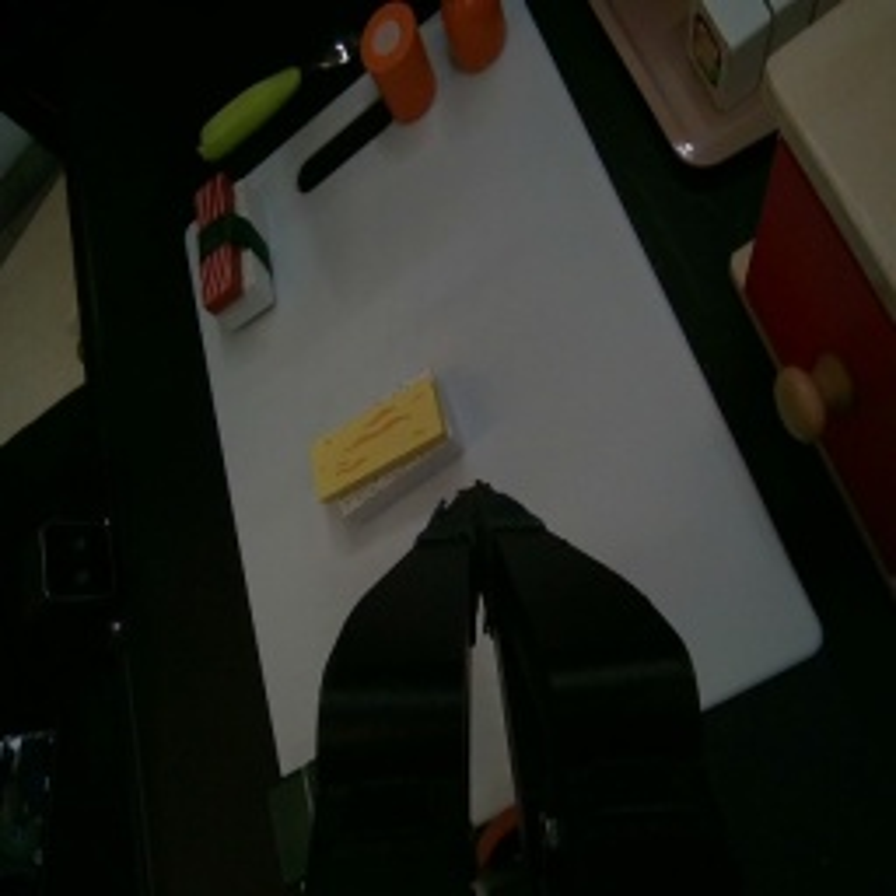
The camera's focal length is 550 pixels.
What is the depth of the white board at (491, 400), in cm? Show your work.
Real size ≈ 26.5 cm
Opposite edges: (235, 519), (670, 317)
Size in pixels = sqrt((670 - 235)^2 + (519 - 317)^2) = 480 px
Depth = focal length * real size / size in pixels = 550 * 26.5 / 480 = 30.4 cm
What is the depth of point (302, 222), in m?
0.373
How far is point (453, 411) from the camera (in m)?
0.303
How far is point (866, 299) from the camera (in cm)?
16.7
